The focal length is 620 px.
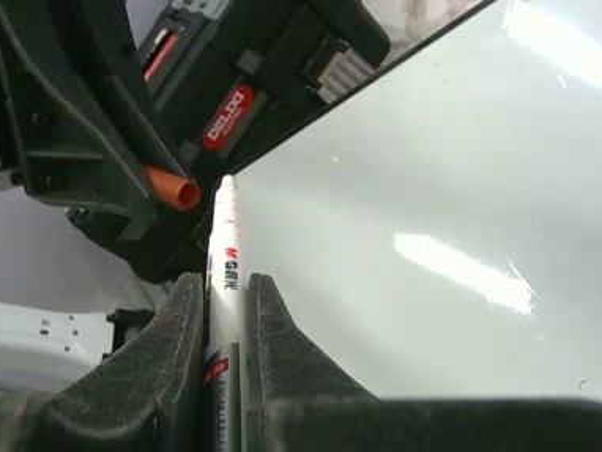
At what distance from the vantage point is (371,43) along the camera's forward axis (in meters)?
0.73

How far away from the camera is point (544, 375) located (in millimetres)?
424

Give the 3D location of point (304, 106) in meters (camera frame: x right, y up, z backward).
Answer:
(0.004, 0.136, -0.703)

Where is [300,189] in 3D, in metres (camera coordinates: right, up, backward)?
(-0.001, 0.030, -0.507)

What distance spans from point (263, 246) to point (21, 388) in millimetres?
278

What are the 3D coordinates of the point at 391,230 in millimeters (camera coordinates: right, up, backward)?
(67, -3, -473)

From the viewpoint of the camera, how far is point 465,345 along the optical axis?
447mm

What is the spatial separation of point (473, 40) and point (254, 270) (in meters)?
0.25

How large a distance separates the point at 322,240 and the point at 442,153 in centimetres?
11.4

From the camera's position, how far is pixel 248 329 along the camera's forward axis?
0.351 feet

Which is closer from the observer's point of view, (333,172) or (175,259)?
(333,172)

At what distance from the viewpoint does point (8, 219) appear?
807 mm

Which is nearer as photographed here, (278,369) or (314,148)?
(278,369)

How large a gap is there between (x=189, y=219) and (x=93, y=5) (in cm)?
42.5

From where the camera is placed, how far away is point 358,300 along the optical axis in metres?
0.48

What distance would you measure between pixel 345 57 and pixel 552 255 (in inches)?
14.53

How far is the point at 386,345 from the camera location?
0.47m

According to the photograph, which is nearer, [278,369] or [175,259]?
[278,369]

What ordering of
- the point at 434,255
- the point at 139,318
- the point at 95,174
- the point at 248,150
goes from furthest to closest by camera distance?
the point at 248,150 → the point at 139,318 → the point at 434,255 → the point at 95,174

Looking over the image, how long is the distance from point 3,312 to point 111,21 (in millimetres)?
386

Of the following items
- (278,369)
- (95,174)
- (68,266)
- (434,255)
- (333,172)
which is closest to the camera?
(278,369)

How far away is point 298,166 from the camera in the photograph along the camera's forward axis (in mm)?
508

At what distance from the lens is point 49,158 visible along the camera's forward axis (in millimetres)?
279
